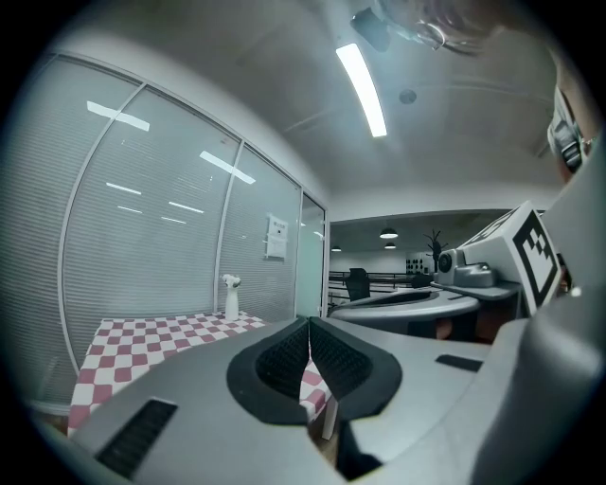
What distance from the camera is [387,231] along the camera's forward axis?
3.695m

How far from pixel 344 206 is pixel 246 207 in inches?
83.22

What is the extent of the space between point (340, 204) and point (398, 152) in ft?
5.013

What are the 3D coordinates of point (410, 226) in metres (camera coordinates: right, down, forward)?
(3.509, -0.555, 4.102)

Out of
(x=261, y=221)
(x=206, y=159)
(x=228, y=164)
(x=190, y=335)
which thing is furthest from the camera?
(x=261, y=221)

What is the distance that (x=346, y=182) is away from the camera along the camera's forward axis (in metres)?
2.956

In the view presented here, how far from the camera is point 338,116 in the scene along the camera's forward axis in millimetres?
1707

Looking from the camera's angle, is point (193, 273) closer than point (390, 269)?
Yes

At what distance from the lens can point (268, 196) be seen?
1.555m

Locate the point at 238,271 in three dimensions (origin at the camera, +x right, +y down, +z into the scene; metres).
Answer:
(-0.597, 0.250, 1.199)

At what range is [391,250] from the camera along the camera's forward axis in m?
4.354

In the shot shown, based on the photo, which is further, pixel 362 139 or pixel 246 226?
pixel 362 139

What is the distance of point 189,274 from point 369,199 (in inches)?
114.36

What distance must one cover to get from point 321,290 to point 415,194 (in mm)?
2452

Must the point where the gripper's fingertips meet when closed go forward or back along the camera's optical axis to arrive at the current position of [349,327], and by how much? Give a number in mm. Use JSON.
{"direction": "back", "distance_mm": 23}

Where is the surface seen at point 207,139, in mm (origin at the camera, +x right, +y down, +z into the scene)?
(-841, -902, 934)

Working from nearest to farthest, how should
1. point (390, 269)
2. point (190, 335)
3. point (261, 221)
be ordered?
point (190, 335), point (261, 221), point (390, 269)

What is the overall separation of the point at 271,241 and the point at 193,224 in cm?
81.5

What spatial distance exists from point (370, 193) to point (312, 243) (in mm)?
1523

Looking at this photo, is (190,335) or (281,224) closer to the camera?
(190,335)

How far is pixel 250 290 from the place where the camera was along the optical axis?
50.70 inches

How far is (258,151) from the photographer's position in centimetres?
139.3

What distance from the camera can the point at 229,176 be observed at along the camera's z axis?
114.5 cm

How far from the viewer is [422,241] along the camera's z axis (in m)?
3.976

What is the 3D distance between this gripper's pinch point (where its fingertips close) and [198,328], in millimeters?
926

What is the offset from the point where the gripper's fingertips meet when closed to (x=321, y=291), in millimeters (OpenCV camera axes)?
(310, 861, 2527)

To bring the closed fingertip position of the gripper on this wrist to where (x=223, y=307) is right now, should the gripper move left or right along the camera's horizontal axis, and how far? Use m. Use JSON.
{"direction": "left", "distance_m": 0.674}
